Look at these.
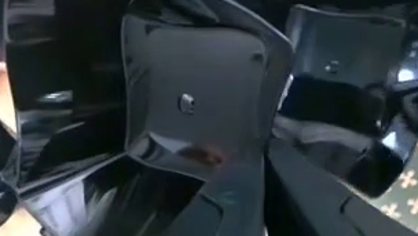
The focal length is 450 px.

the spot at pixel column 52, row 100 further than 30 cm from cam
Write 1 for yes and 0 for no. 0
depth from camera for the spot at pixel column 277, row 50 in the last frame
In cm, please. 11.3 cm.
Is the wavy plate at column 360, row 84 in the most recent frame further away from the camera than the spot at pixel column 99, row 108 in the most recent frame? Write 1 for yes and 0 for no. 1
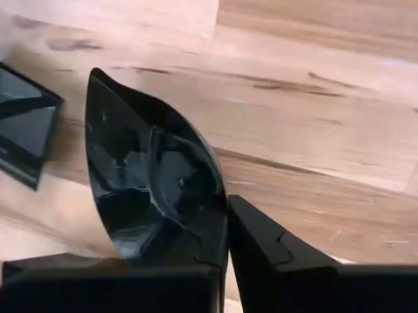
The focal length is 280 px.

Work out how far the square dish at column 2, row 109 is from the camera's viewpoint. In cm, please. 15.2 cm.
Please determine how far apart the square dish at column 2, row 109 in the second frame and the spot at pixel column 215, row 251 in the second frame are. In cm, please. 15.4 cm.
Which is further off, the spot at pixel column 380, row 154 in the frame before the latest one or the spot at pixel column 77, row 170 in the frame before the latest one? The spot at pixel column 380, row 154 in the frame before the latest one.
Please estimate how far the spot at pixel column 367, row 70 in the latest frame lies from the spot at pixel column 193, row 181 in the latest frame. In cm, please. 8.3 cm.
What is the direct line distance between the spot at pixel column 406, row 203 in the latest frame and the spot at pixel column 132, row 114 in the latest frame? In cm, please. 12.7 cm.
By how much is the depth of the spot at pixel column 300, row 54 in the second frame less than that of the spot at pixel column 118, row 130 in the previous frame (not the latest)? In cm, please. 2.3 cm.
